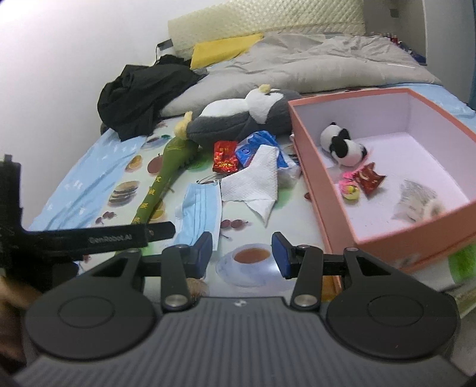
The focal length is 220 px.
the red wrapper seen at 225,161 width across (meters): 0.053
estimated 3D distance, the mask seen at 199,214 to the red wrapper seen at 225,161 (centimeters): 13.8
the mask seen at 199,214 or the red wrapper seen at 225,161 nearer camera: mask
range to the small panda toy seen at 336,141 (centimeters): 38.3
